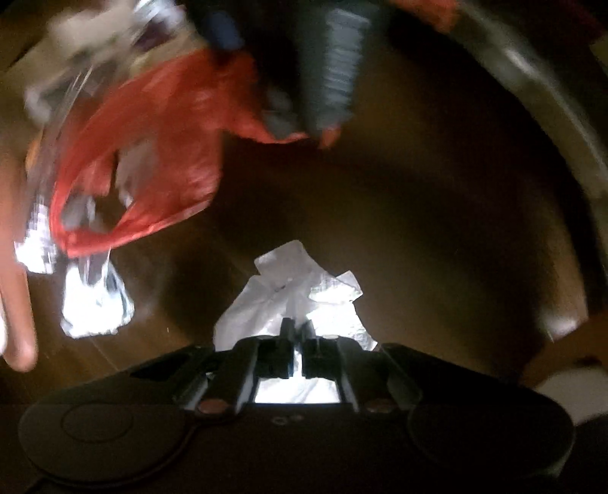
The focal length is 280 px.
### Is the crumpled white paper at column 304, row 300 less than 7.4 cm from the camera?
No

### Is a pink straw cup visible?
No

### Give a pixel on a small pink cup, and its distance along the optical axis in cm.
Not in view

